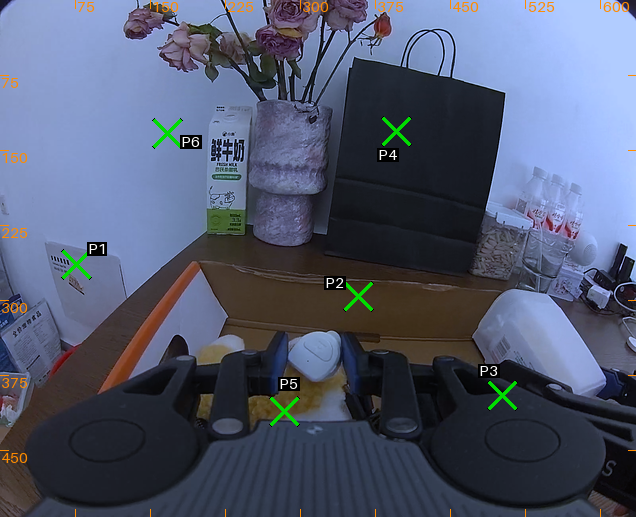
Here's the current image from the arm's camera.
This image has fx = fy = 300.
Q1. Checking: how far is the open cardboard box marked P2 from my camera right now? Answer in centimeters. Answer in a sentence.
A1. The image puts the open cardboard box marked P2 at a depth of 28.7 centimeters.

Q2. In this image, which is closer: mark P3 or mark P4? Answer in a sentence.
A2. The nearer to the camera, of mark P3 and mark P4, is mark P3.

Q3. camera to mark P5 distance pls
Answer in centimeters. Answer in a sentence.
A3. The depth at mark P5 is 14.5 centimeters.

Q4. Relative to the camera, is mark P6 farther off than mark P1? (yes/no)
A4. no

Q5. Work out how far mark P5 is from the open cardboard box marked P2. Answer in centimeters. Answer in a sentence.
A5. The segment joining mark P5 and the open cardboard box marked P2 has a length of 16.1 centimeters.

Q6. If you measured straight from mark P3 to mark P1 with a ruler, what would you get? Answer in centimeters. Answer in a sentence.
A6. The distance from mark P3 to mark P1 is 108.1 centimeters.

